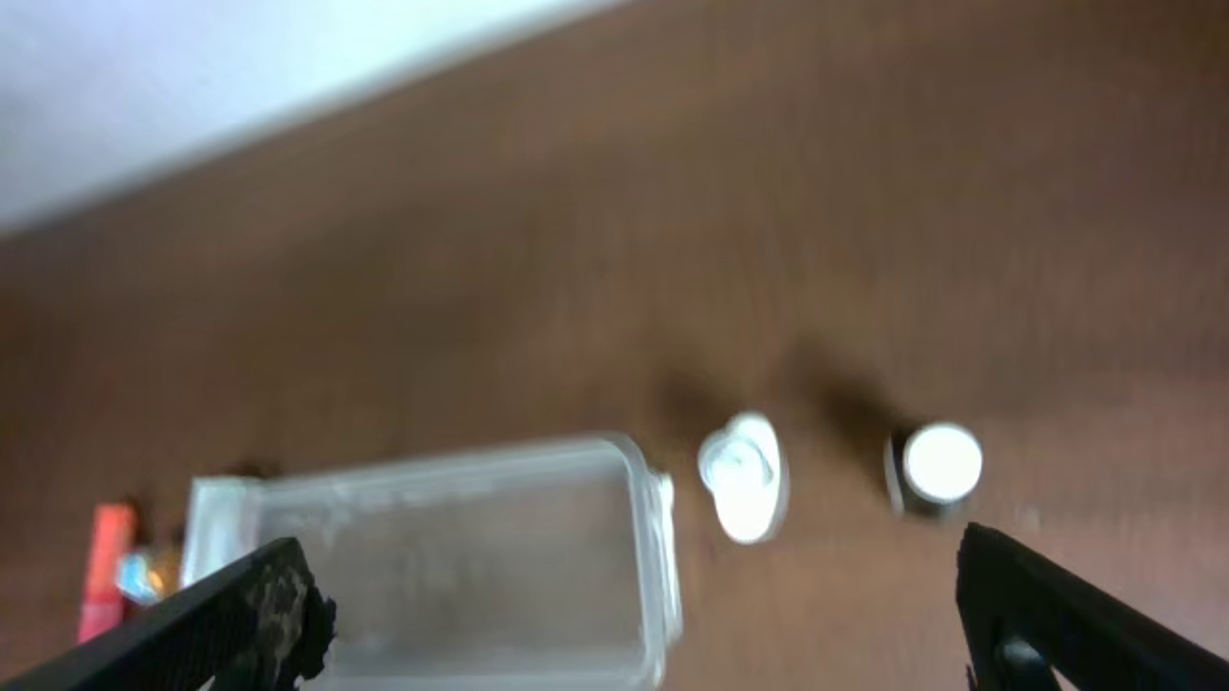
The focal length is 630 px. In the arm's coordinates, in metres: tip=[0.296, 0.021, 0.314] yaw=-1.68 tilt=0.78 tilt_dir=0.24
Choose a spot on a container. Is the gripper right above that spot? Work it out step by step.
Container: pixel (488, 553)
Going straight down, the gripper lands at: (778, 540)
Offset right in the picture ≈ -0.205 m
Offset up in the picture ≈ -0.011 m
Picture right, in the arm's axes = (cos(yaw), sin(yaw)) = (cos(-1.68), sin(-1.68)) = (-0.109, -0.994)
Picture up, in the arm's axes = (-sin(yaw), cos(yaw)) = (0.994, -0.109)
Move = offset right × picture right + offset up × picture up = -0.205 × (-0.109, -0.994) + (-0.011) × (0.994, -0.109) = (0.011, 0.205) m
Goal = tip + move = (0.296, 0.021) + (0.011, 0.205) = (0.307, 0.226) m
Length of the move = √(0.011² + 0.205²) = 0.205 m
Lined up (within 0.02 m)? 0.205 ≥ 0.02, so no
